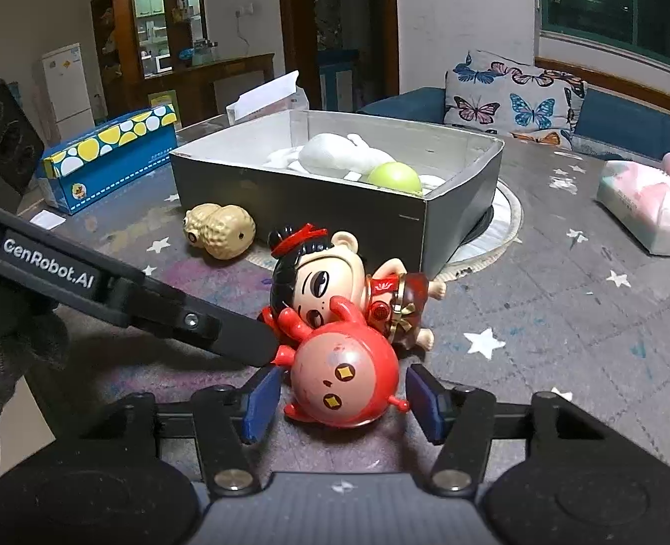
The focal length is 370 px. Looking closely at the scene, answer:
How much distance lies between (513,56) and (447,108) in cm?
57.7

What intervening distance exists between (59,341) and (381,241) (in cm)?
19.2

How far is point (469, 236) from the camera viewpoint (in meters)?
0.305

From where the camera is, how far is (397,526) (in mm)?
43

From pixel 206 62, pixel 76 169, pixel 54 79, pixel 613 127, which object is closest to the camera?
pixel 76 169

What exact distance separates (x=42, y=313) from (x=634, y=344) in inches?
13.33

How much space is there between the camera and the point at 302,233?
19.9 centimetres

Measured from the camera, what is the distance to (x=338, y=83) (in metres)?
3.201

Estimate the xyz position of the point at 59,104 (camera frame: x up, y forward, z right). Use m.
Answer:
(1.864, 2.933, -3.048)

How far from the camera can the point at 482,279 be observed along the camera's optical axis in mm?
258

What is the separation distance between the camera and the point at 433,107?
1.544 metres

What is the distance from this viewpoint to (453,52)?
1749 mm

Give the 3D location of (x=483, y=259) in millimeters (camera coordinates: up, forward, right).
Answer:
(10, 278, 117)

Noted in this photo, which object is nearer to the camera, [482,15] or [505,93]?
[505,93]

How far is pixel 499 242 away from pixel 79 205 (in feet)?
1.765

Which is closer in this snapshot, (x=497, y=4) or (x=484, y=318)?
(x=484, y=318)

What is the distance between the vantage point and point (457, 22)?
1.632 metres

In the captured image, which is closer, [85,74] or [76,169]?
[76,169]

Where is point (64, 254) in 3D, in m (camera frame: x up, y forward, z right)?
(0.006, 0.093, -0.084)

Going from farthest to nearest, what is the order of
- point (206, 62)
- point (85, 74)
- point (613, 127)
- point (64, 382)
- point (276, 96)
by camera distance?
point (85, 74), point (206, 62), point (613, 127), point (276, 96), point (64, 382)

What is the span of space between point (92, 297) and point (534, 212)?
1.237 ft

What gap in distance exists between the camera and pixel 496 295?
0.242 meters

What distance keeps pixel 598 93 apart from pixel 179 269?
1919 mm
